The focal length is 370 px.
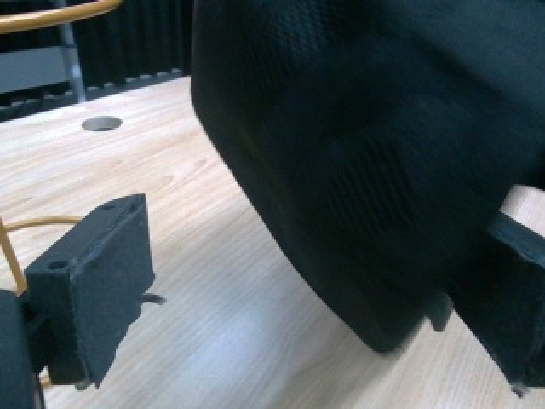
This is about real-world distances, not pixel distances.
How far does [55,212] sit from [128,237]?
11.17 inches

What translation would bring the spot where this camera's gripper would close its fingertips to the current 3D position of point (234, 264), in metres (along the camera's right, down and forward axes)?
(-0.035, 0.040, 0.174)

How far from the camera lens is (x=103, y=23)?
2.025 meters

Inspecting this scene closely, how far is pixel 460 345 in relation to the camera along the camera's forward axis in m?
0.247

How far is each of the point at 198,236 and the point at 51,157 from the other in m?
0.214

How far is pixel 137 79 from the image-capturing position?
7.767 feet

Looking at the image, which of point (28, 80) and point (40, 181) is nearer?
point (40, 181)

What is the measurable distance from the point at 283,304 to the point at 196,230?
10.5 centimetres

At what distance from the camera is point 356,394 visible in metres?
0.212

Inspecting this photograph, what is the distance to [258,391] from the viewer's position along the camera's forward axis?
0.208m

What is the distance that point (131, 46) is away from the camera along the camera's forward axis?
7.314 ft

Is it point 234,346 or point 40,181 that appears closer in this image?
point 234,346

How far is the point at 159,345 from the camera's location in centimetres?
22.5

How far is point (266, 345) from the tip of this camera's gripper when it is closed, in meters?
0.144

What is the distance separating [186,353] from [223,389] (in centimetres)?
3.2

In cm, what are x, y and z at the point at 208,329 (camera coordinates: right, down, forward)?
(-4.1, 8.1, 23.8)

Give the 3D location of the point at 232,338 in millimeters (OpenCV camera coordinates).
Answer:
(-26, 85, 235)

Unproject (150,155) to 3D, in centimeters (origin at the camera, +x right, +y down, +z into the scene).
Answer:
(-14.0, -5.6, 41.8)

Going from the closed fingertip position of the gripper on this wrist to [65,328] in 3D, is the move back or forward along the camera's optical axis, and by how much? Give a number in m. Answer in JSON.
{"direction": "back", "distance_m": 0.047}

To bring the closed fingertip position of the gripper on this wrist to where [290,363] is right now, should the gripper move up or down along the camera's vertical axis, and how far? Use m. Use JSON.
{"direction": "down", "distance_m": 0.089}

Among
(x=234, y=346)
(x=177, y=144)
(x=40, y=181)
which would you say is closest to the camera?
(x=234, y=346)

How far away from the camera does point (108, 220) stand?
0.272 ft

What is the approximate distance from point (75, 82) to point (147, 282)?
6.157ft

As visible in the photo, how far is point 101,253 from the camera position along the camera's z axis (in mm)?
74

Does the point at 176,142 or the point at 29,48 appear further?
the point at 29,48

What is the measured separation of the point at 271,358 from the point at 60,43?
1.826 meters

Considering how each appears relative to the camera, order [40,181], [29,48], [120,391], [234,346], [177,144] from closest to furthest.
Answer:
1. [120,391]
2. [234,346]
3. [40,181]
4. [177,144]
5. [29,48]
